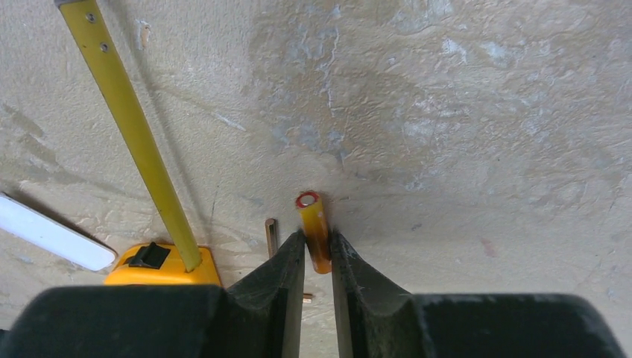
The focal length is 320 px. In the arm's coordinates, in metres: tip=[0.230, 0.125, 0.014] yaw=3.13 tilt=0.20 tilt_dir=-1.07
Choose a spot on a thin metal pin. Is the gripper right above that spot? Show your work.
Thin metal pin: at (272, 232)
Going straight down, the gripper lands at: (317, 240)
Offset right in the picture ≈ -0.021 m
Offset up in the picture ≈ 0.002 m
Picture right, in the arm's axes = (cos(yaw), sin(yaw)) = (cos(3.13), sin(3.13)) = (-1.000, 0.012)
Picture up, in the arm's axes = (-sin(yaw), cos(yaw)) = (-0.012, -1.000)
Move = offset right × picture right + offset up × picture up = -0.021 × (-1.000, 0.012) + 0.002 × (-0.012, -1.000) = (0.021, -0.002) m
Target = tip + move = (0.230, 0.125) + (0.021, -0.002) = (0.251, 0.123) m
Distance to move = √(0.021² + (-0.002)²) = 0.021 m
Lined up (within 0.02 m)? 0.021 ≥ 0.02, so no
